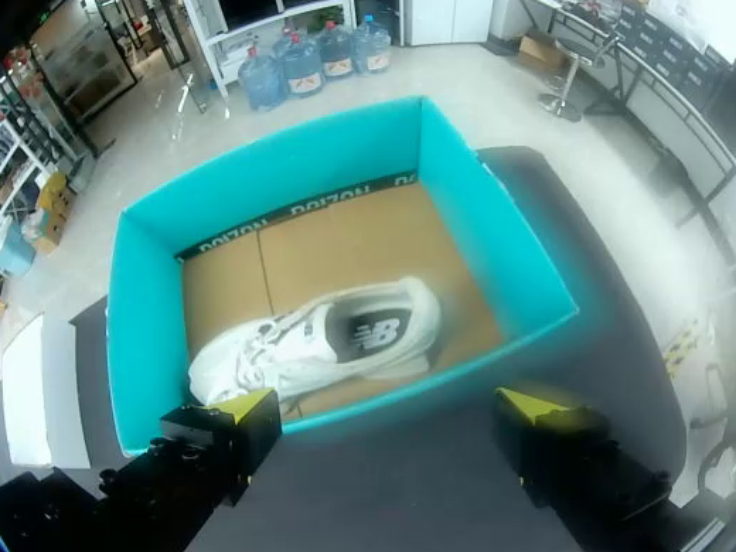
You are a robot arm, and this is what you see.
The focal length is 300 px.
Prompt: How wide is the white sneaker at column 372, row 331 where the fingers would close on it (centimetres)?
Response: 7.3 cm.

